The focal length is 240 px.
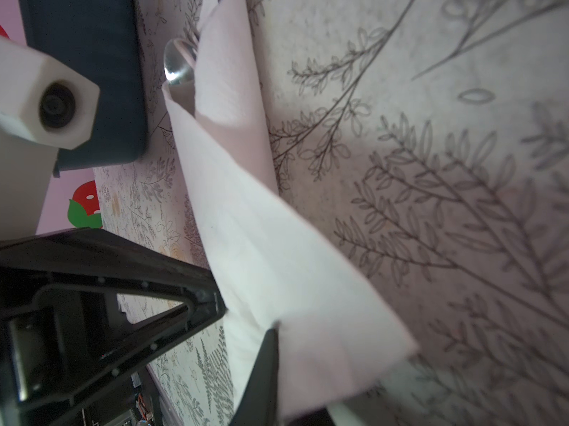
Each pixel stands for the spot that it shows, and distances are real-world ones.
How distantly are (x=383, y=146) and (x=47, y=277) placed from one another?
116mm

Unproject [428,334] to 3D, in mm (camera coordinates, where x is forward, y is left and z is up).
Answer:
(64, -38, -30)

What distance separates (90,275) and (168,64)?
0.354ft

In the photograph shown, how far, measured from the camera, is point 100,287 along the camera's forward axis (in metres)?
0.090

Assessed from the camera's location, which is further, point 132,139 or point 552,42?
point 132,139

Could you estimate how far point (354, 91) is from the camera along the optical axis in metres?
0.067

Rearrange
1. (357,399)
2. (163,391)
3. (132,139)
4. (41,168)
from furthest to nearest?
(163,391) > (132,139) > (41,168) > (357,399)

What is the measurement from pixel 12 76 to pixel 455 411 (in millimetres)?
166

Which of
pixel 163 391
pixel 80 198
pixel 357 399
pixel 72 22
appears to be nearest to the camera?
pixel 357 399

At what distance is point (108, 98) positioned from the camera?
0.176 metres

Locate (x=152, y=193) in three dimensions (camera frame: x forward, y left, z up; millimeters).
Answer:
(229, 128, 18)

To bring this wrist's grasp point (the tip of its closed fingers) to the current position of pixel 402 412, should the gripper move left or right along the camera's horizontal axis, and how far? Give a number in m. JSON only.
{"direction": "right", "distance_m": 0.037}

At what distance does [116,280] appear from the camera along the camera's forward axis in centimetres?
9.4

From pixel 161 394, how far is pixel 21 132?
366 mm

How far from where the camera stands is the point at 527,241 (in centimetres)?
4.8

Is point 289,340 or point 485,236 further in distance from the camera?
point 289,340

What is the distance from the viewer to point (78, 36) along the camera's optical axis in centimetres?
15.8

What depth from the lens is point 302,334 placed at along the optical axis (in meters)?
0.084

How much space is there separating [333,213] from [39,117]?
0.114 m

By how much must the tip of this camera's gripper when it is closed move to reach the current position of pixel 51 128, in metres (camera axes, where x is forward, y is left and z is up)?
(0.000, 0.093, 0.081)

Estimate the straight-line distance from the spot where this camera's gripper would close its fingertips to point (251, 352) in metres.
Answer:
0.024

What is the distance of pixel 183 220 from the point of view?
0.588 feet

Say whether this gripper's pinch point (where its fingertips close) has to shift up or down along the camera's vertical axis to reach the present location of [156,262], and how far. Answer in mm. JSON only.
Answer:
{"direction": "up", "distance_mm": 29}

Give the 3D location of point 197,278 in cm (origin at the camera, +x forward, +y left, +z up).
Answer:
(10.3, 3.8, -2.6)

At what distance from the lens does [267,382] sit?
0.068 m

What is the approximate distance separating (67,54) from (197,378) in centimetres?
25.0

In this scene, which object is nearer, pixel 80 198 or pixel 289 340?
pixel 289 340
